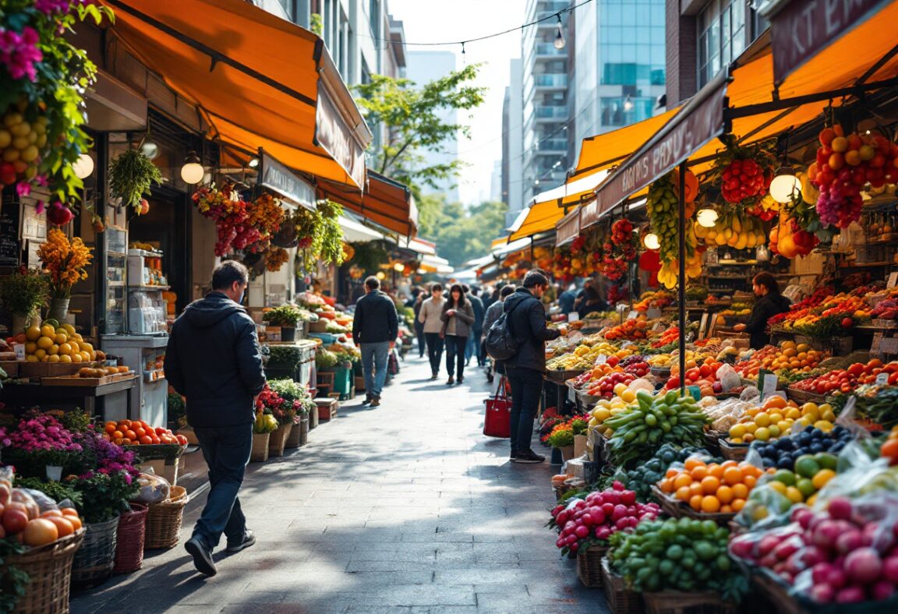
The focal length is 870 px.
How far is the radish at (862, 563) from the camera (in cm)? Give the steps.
Edge pixels: (842, 565), (882, 565)
True size ≈ 13.7 cm
Size in the image = 882 - 842 = 40 px
Distance from the camera = focal length × true size / size in the image = 870 × 13.7 / 40 = 298.0 cm
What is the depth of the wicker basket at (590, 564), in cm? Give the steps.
Edge pixels: (590, 546), (591, 588)
True size ≈ 27.1 cm
Size in the image = √((591 - 590)² + (588 - 546)²) = 42 px
Distance from the camera = focal length × true size / size in the image = 870 × 27.1 / 42 = 561.4 cm
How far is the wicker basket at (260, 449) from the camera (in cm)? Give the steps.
Edge pixels: (261, 433), (259, 462)
True size ≈ 33.5 cm
Size in the image = √((261 - 259)² + (462 - 433)²) = 29 px
Distance from the camera = focal length × true size / size in the image = 870 × 33.5 / 29 = 1005.0 cm
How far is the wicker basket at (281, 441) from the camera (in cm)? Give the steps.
Edge pixels: (283, 424), (272, 457)
True size ≈ 42.1 cm
Size in the image = √((283 - 272)² + (457 - 424)²) = 35 px
Distance from the camera = focal length × true size / size in the image = 870 × 42.1 / 35 = 1046.5 cm
